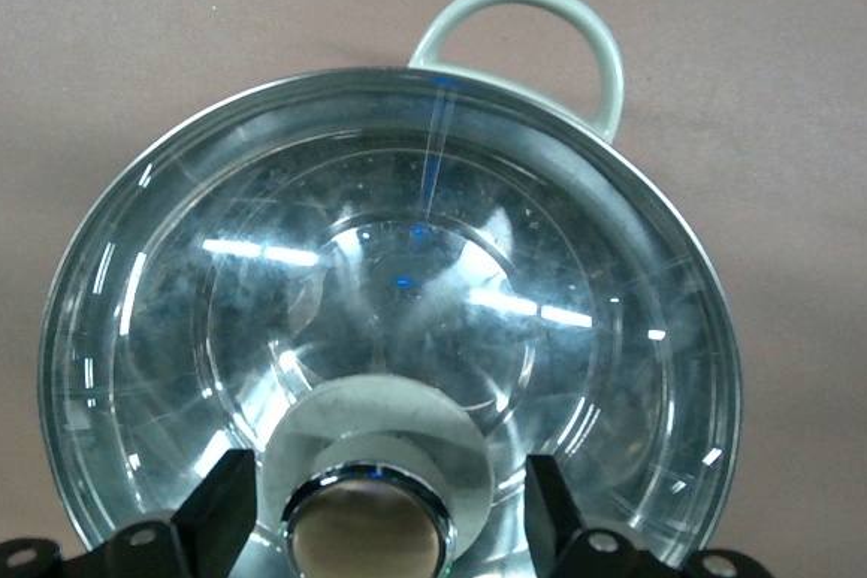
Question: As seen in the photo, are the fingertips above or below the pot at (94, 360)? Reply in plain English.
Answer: In the photo, the fingertips are below the pot at (94, 360).

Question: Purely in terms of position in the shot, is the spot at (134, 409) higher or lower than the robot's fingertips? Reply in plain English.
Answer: The spot at (134, 409) is higher in the shot.

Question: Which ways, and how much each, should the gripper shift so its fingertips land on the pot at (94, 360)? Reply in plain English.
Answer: 10.6 cm to the left, 2.9 cm up and 4.0 cm forward to reach the pot at (94, 360).

